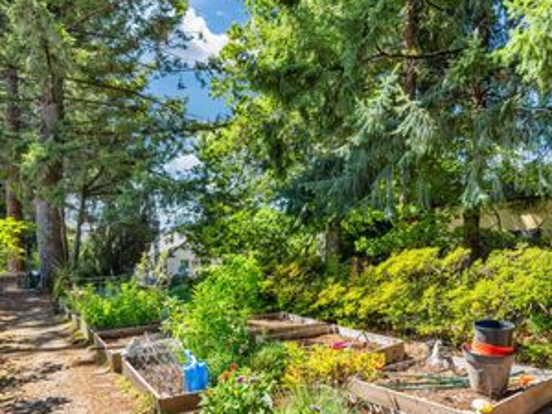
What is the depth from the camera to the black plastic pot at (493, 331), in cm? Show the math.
Edges: (472, 330), (513, 333)
Actual size across the view ~ 33.9 cm
Apparent size = sqrt((513 - 472)**2 + (333 - 330)**2) = 41 px
Focal length ~ 410 px
Distance = focal length * actual size / apparent size = 410 * 33.9 / 41 = 339.0 cm
